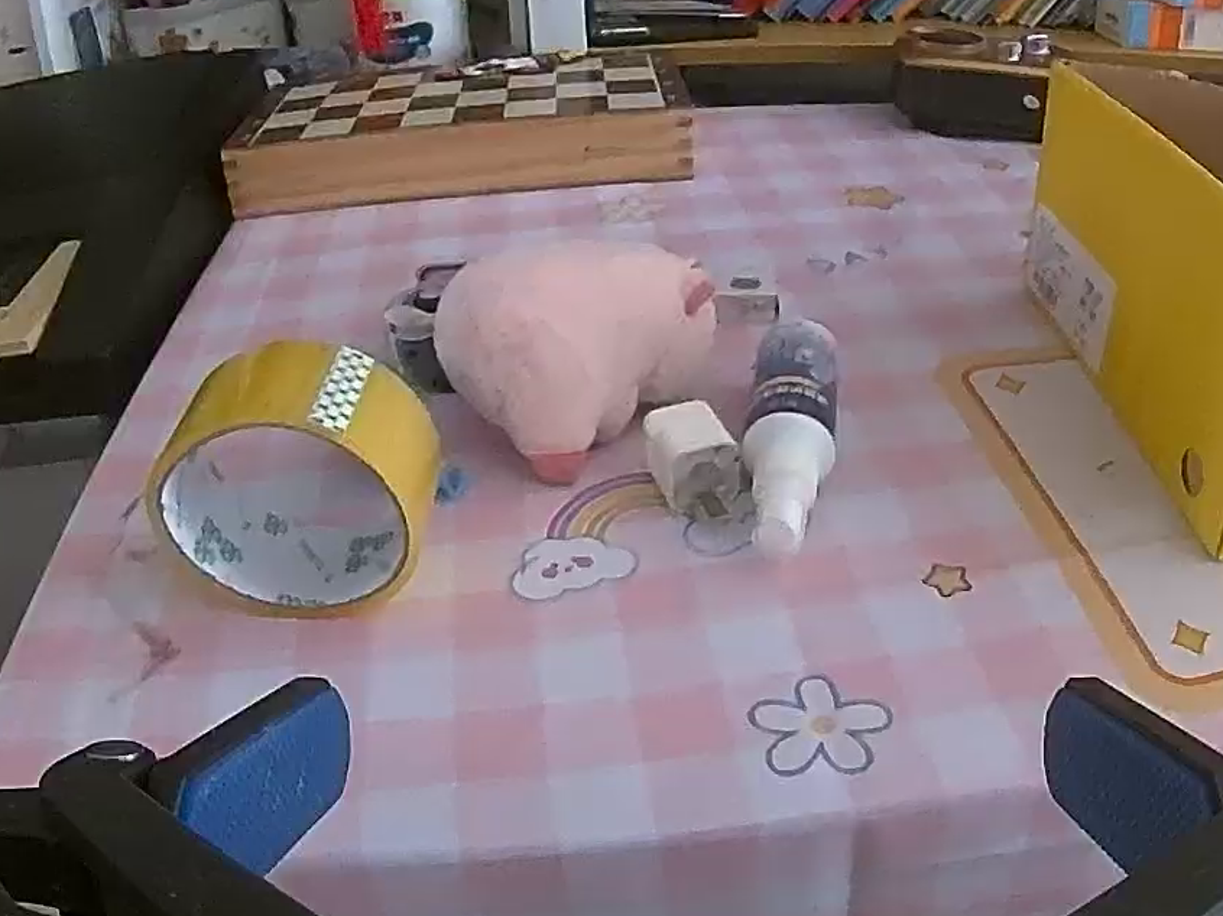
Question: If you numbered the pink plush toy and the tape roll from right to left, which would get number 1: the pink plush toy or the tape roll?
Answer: the pink plush toy

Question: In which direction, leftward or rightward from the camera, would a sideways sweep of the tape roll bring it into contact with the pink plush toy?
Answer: rightward

